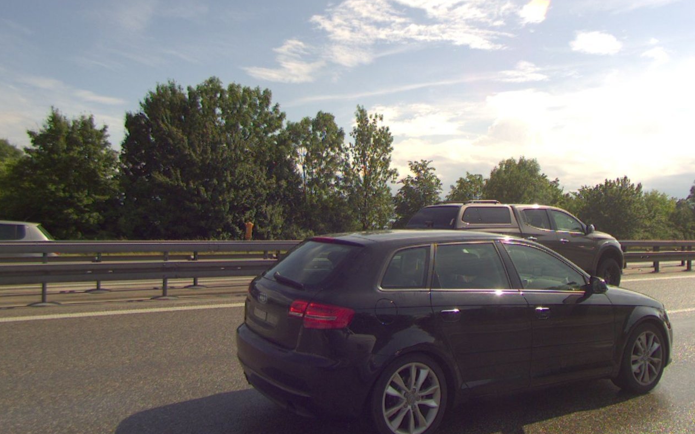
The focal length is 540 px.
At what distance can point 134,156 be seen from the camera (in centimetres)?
3755

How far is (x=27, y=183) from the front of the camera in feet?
102

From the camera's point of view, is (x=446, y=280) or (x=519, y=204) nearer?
(x=446, y=280)

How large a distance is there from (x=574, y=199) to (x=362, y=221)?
99.3 ft

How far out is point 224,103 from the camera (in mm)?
37464

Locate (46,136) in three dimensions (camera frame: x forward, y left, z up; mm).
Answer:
(31658, 17389, 4467)

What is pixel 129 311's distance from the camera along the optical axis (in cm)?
819

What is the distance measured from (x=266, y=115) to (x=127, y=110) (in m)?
9.85

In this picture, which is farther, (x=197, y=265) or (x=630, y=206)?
(x=630, y=206)

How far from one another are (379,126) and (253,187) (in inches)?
492

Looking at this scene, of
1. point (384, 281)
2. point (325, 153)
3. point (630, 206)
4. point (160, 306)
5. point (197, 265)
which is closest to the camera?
point (384, 281)

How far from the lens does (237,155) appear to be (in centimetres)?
3545

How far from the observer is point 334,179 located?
40438mm

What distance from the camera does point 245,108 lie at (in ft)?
123

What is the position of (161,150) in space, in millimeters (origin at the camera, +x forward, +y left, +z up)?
(36443, 12449, 4289)

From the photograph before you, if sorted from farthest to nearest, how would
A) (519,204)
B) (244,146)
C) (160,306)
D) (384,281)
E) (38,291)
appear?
(519,204)
(244,146)
(38,291)
(160,306)
(384,281)

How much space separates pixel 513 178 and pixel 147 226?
3271cm

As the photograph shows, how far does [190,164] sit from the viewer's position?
33573 millimetres

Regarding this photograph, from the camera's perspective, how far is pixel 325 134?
4063cm

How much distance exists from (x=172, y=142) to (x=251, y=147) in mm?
5931

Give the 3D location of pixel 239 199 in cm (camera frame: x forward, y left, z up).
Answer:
(3516, 701, 110)

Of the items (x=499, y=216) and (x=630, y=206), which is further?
(x=630, y=206)

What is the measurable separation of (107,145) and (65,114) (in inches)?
110
